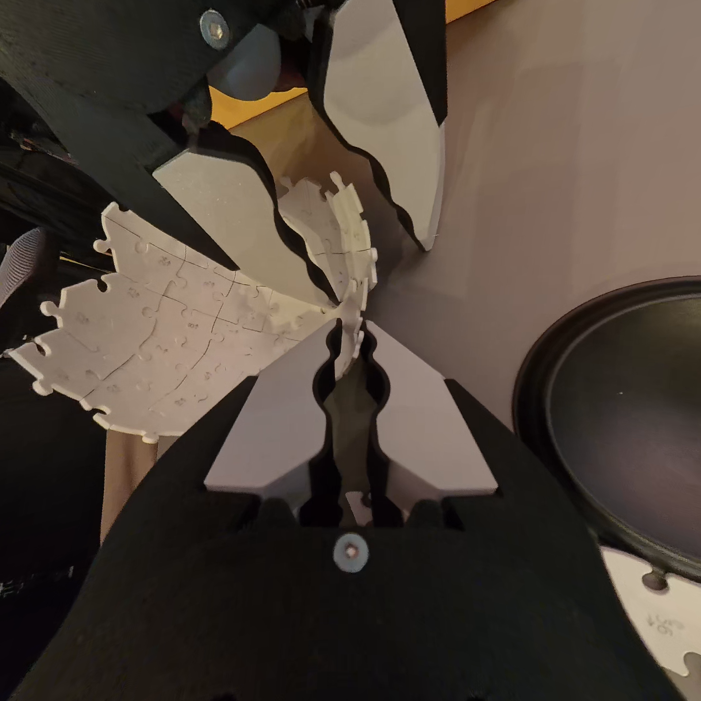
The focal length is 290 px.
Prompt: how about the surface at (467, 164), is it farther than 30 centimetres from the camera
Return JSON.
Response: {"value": false}

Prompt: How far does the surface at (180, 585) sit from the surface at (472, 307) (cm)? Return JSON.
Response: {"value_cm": 12.9}

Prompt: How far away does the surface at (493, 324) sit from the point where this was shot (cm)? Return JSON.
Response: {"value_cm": 12.4}

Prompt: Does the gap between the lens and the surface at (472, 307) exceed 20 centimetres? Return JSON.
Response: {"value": false}

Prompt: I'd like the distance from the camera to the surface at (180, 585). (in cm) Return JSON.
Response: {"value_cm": 4.5}

